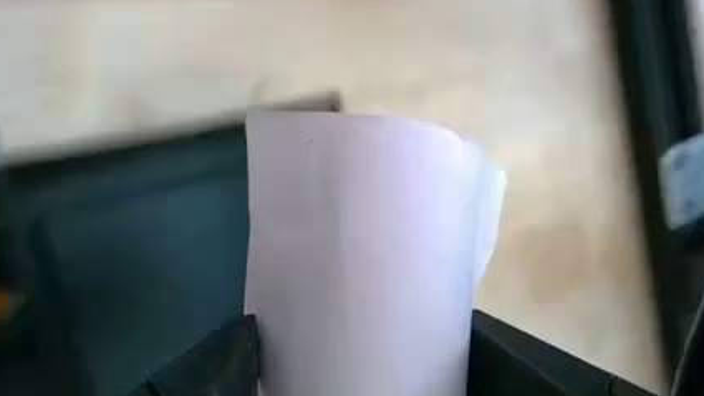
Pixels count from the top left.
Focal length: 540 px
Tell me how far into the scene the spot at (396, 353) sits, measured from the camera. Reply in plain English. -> Maybe 8.6cm.
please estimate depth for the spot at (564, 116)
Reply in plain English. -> Close to 32.9cm.
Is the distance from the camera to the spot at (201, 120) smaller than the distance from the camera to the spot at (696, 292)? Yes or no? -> yes
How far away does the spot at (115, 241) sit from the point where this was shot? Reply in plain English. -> Depth: 16.8cm.
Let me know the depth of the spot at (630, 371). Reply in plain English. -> 36.0cm, roughly.
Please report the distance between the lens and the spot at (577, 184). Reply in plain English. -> 33.4cm, roughly.
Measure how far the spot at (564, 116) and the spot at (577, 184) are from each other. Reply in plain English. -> About 4.1cm.
